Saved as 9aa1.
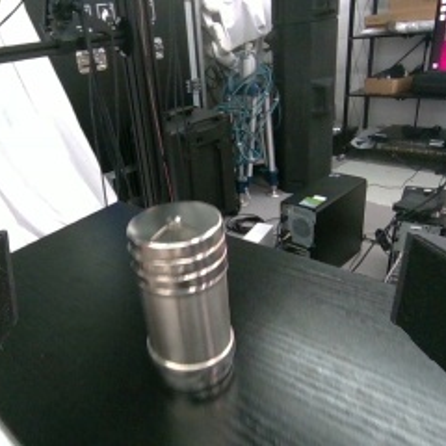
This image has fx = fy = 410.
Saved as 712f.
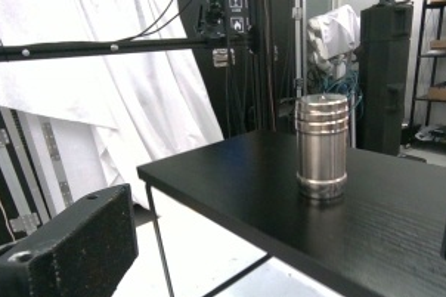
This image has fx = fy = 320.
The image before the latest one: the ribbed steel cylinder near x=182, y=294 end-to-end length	9 centimetres
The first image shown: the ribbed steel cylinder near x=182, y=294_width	4 centimetres
